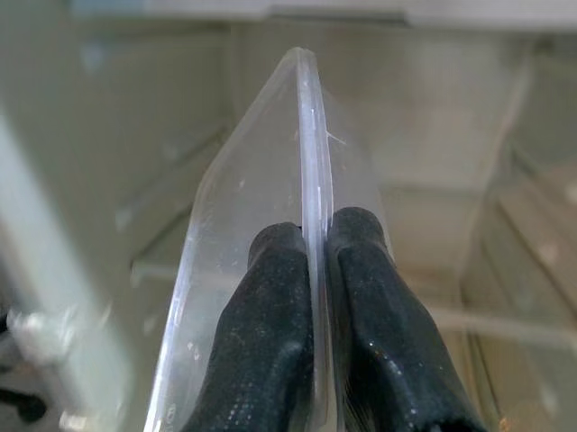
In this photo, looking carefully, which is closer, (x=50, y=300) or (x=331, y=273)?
(x=331, y=273)

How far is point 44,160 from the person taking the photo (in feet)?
0.73

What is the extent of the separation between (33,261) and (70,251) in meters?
0.03

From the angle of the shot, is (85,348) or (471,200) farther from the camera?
(471,200)

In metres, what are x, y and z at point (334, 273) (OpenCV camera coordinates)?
(0.009, 0.012, 0.074)

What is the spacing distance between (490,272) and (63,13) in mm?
471

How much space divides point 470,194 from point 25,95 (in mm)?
453

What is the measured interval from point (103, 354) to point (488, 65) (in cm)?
46.5

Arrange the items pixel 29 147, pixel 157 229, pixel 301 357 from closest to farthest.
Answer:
pixel 301 357 < pixel 29 147 < pixel 157 229

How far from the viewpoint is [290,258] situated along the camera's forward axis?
0.07 meters

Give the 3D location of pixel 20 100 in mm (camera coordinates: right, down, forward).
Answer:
(-151, -63, 202)

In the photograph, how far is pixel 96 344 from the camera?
28.8cm

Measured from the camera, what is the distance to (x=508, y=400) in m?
0.35

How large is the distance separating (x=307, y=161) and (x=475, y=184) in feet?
1.35

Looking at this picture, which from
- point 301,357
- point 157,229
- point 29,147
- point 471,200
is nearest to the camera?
point 301,357

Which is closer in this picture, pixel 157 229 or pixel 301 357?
pixel 301 357

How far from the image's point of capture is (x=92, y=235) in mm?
268

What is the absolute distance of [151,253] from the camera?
337 millimetres

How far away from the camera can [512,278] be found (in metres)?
0.38

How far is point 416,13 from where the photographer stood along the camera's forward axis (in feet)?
0.55

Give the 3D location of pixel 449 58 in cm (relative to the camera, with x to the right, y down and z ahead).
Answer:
(17.3, -16.6, 39.3)

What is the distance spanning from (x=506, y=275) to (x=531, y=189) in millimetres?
96

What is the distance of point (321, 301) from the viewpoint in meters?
0.08
